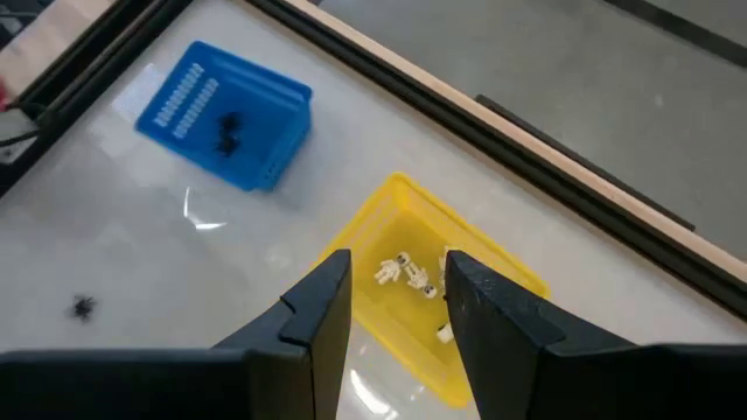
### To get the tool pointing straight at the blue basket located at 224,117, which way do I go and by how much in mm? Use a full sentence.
Depth aside, aligning with the blue basket located at 224,117 needs a move of 174 millimetres to the left and 3 millimetres up.

